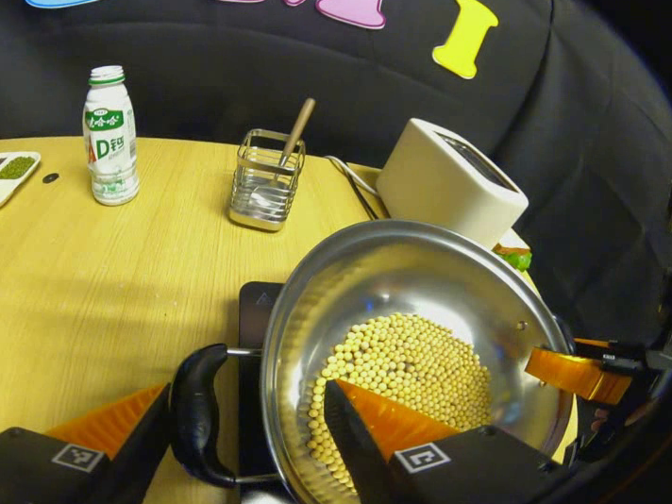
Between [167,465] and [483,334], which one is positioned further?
[483,334]

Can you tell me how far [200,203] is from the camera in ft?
1.22

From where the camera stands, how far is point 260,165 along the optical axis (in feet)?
1.09

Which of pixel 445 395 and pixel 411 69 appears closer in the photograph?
pixel 445 395

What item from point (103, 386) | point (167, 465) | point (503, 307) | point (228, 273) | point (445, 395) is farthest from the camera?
point (228, 273)

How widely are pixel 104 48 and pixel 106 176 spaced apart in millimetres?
371

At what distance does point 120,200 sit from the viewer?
1.012 ft

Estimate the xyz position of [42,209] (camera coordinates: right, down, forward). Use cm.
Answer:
(-37.9, -6.8, 25.4)

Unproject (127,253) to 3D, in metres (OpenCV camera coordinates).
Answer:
(-0.225, 0.002, 0.273)

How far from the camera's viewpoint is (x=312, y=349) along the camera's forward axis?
20.4cm

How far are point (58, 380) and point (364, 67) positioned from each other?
0.76 metres

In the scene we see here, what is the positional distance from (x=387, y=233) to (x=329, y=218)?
21.9 cm

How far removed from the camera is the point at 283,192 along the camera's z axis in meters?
0.36

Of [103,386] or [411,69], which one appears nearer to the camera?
[103,386]

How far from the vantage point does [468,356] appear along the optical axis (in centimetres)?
25.8

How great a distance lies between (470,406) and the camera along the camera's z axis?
22.3 cm

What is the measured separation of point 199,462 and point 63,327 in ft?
0.71

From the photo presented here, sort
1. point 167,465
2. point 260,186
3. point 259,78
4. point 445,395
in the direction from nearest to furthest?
1. point 167,465
2. point 445,395
3. point 260,186
4. point 259,78

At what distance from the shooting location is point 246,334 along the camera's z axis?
0.21m

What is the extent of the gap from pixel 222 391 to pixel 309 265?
14.7 centimetres

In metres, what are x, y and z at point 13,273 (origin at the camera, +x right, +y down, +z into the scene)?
(-0.338, 0.029, 0.183)

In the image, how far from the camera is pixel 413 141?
1.385 ft

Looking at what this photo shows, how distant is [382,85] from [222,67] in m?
0.35
